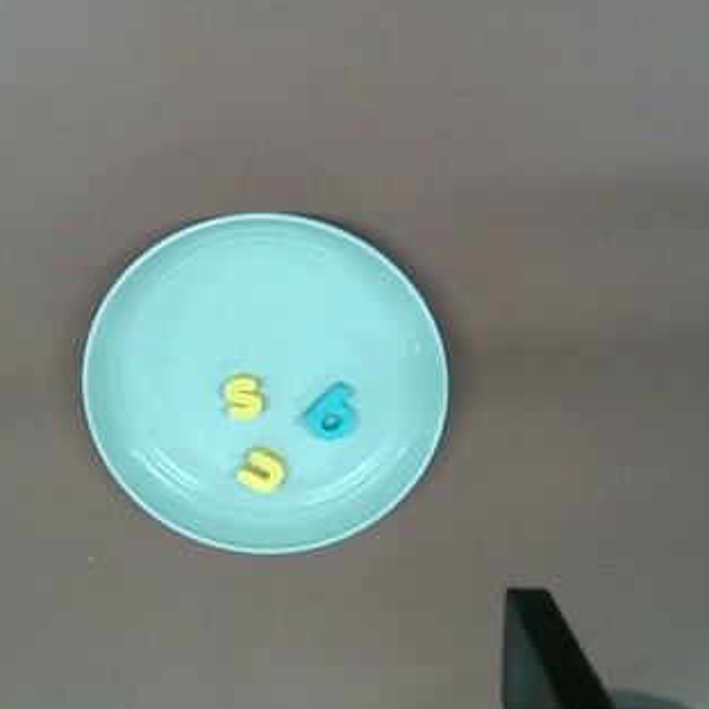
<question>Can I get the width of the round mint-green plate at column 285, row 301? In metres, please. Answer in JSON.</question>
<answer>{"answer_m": 0.197}</answer>
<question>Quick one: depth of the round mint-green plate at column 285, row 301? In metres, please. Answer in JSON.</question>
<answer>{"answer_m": 0.483}</answer>
